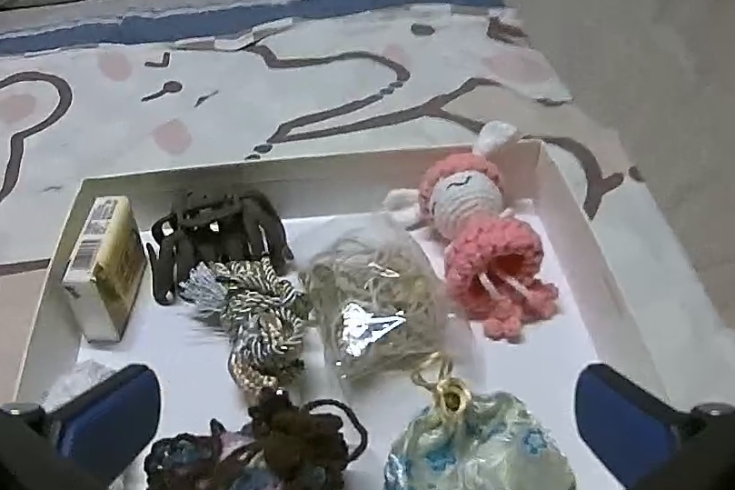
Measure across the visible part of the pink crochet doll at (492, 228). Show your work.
Actual size ~ 11.5 cm
Edge pixels: (443, 158), (553, 313)
Size in the image = sqrt((553 - 443)**2 + (313 - 158)**2) = 190 px
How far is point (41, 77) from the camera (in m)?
0.577
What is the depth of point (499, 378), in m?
0.360
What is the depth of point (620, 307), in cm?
34.4
